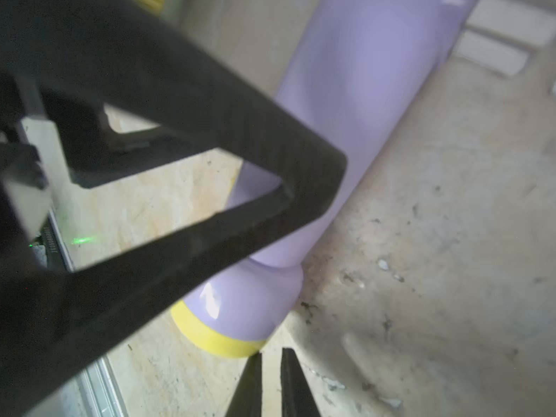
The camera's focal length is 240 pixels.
**Question:** Give the end-effector-frame move to the plug at (x=510, y=34), all three parts. Use millimeters. No need to be exact.
**Answer:** right 64, then up 101, then forward 17

